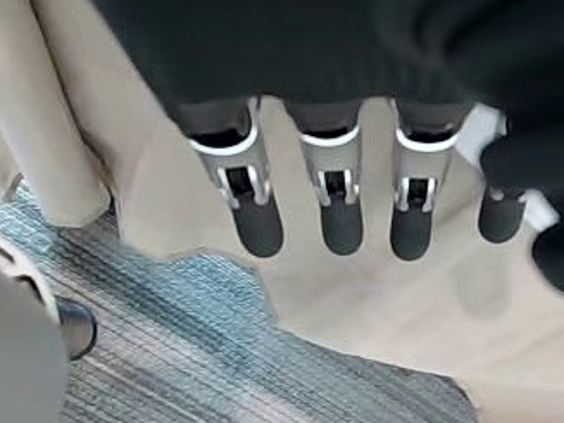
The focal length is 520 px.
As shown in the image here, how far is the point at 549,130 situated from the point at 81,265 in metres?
0.541

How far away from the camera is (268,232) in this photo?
6.25 inches

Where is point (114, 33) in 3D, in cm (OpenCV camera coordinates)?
(-2.4, -2.6, 8.9)

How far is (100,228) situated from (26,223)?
0.064m

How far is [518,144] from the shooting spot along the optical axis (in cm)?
6.2

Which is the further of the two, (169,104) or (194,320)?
(194,320)

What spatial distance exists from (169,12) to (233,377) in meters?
0.511

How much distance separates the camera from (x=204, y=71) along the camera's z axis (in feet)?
0.293

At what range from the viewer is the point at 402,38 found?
69 millimetres

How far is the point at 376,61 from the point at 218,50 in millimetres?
24

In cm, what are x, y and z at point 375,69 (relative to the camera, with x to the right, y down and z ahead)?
(1.4, -2.1, 8.0)

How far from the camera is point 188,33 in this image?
8.3cm

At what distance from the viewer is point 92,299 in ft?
1.784

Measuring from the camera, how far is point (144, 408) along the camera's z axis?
534mm

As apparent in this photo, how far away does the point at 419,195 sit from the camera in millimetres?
147

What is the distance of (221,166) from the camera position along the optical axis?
0.134m

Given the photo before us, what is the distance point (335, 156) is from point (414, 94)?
0.057m

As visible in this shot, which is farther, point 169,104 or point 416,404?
point 416,404

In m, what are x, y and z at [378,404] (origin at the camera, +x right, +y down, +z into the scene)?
(0.109, 0.219, 0.561)

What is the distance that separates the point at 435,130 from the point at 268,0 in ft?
0.199
